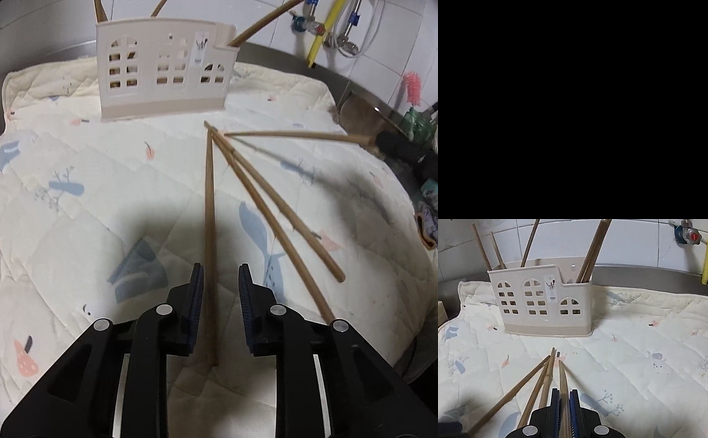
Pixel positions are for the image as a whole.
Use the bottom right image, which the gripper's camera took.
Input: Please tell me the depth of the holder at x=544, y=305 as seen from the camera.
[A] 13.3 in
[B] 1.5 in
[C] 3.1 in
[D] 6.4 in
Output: A
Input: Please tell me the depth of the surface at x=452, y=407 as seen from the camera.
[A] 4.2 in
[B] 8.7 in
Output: B
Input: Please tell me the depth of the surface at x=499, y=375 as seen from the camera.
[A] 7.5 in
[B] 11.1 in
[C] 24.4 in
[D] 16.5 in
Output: B
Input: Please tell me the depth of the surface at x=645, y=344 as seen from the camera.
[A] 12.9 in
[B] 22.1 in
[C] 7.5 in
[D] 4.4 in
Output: A
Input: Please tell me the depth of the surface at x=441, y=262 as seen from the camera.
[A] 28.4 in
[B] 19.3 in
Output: B
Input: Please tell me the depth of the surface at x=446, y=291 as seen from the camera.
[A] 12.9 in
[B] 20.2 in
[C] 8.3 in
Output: B
